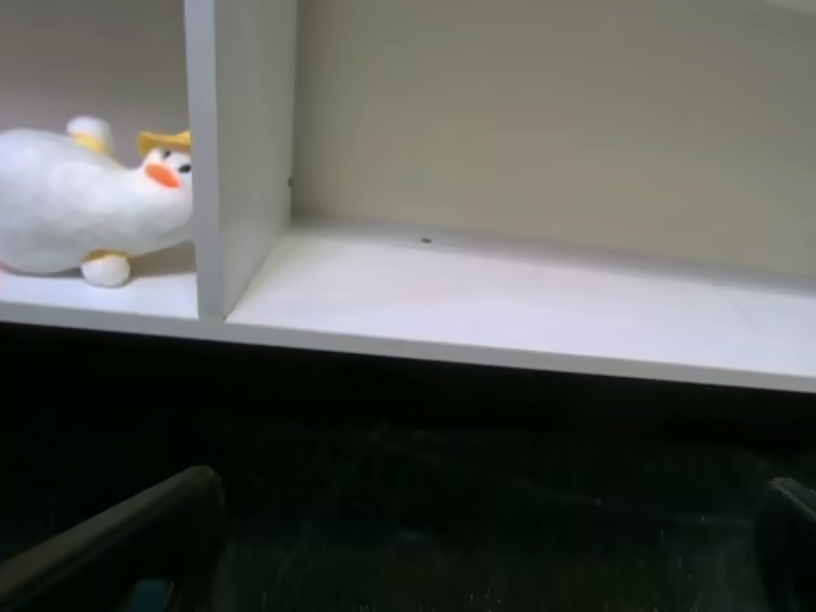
fingers to the white duck at pixel 68,211 forward along the gripper's pointing direction	20.5 centimeters
sideways offset of the white duck at pixel 68,211 from fingertips	left 22.7 centimeters
